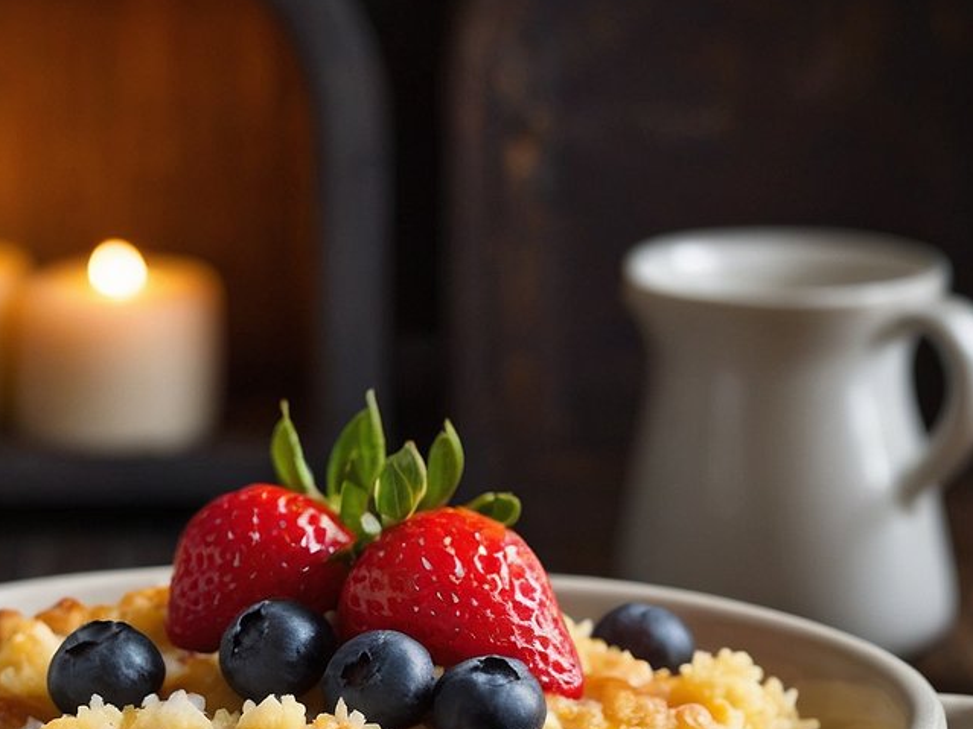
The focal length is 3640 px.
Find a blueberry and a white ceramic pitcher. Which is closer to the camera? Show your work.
Blueberry: pixel (105, 665), depth ~ 54.4 cm
White ceramic pitcher: pixel (804, 423), depth ~ 77.0 cm
Compare the depths: 54.4 < 77.0
Closer: blueberry
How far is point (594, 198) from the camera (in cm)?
92.3
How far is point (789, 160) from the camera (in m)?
0.928
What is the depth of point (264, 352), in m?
0.997
